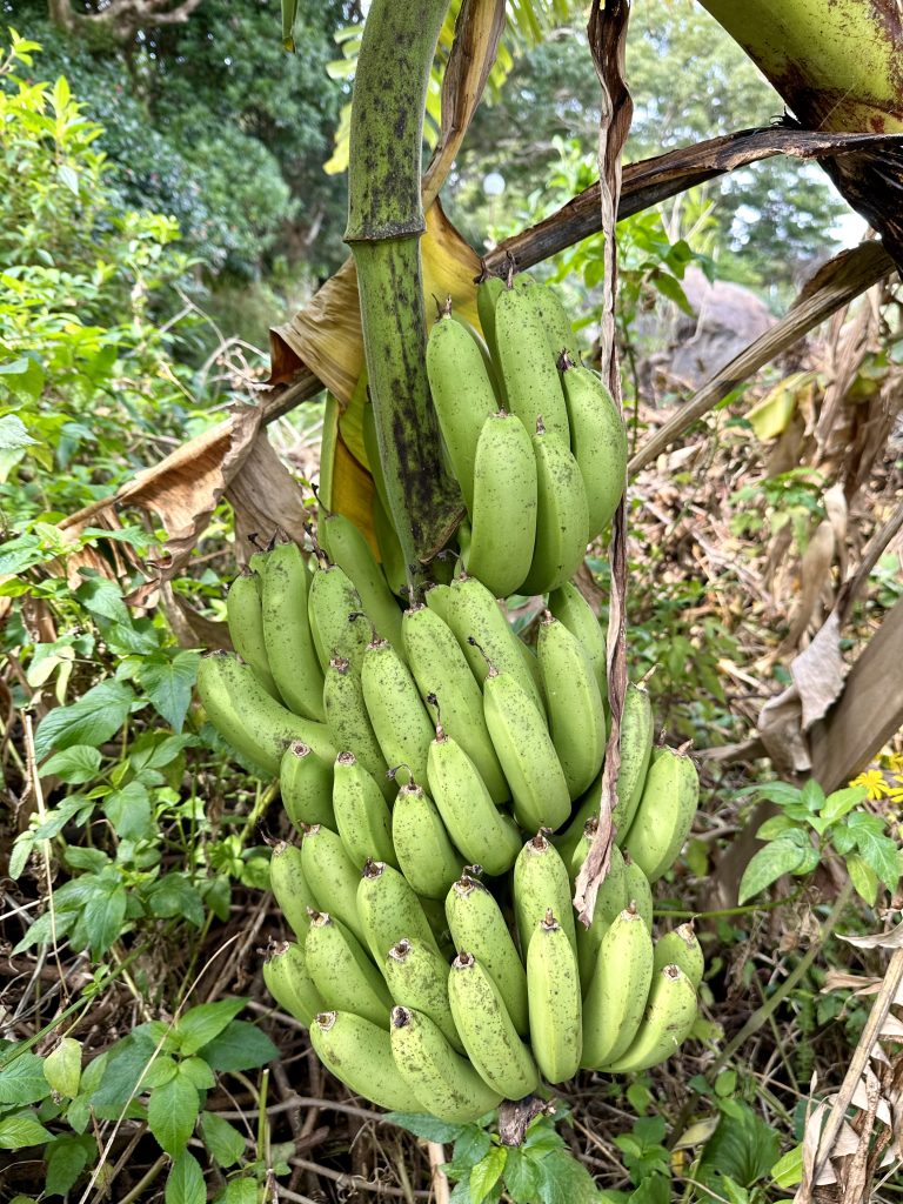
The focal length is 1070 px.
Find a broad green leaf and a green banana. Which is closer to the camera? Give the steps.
Broad green leaf: pixel (86, 717), depth ≈ 78.4 cm
Green banana: pixel (457, 394), depth ≈ 66.1 cm
Compare the depths: 66.1 < 78.4
Answer: green banana
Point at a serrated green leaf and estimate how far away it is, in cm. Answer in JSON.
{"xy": [173, 1114], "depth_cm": 68.1}
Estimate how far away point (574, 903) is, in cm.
61.9
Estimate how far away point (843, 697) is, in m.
0.956
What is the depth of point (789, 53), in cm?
65.6
